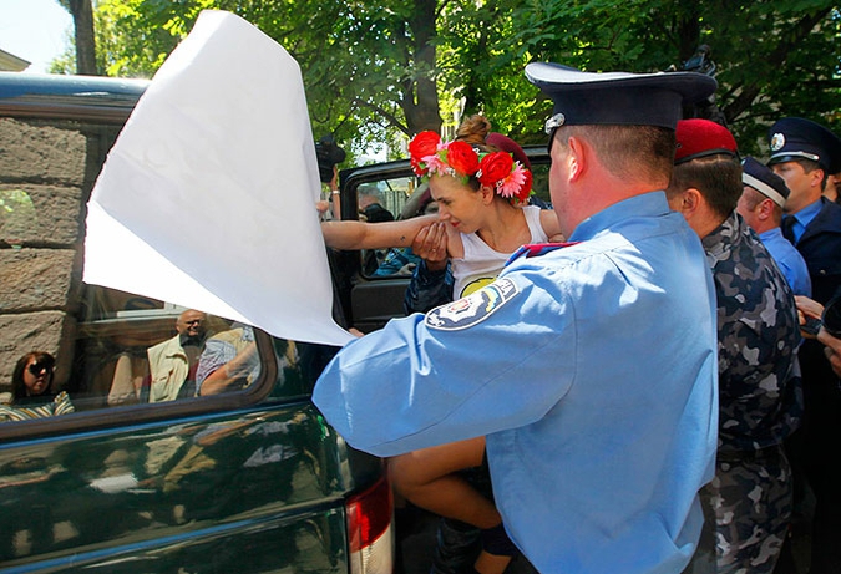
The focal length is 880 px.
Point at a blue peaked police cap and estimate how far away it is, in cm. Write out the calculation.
Position in the image: (618, 95)
Opposite edges: (528, 80), (705, 97)
Apparent size = √((705 − 528)² + (97 − 80)²) = 178 px
Actual size ≈ 27.4 cm
Distance from the camera = focal length × actual size / apparent size = 880 × 27.4 / 178 = 135.5 cm
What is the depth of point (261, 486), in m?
1.49
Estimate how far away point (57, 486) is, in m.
1.42
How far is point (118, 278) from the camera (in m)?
1.16
